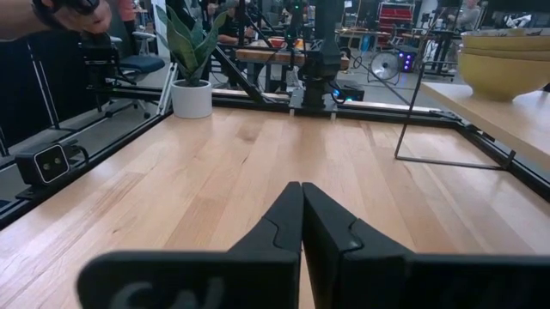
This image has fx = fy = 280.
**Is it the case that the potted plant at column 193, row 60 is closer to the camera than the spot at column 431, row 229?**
No

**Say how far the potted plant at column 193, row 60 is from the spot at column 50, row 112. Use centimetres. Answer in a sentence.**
The potted plant at column 193, row 60 and the spot at column 50, row 112 sit about 211.9 centimeters from each other.

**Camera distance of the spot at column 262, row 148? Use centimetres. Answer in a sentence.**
From where the picture was taken, the spot at column 262, row 148 is about 56.4 centimeters away.

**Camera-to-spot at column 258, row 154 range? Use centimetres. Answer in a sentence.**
From the lens, the spot at column 258, row 154 is about 54.2 centimeters away.

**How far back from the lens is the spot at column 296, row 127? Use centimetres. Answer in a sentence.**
From where the picture was taken, the spot at column 296, row 127 is about 67.3 centimeters away.

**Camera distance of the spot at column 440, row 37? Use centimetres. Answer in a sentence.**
The distance between the camera and the spot at column 440, row 37 comes out to 432.0 centimeters.

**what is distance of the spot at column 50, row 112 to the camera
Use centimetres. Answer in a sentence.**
Seen from the camera, the spot at column 50, row 112 lies at a depth of 210.4 centimeters.

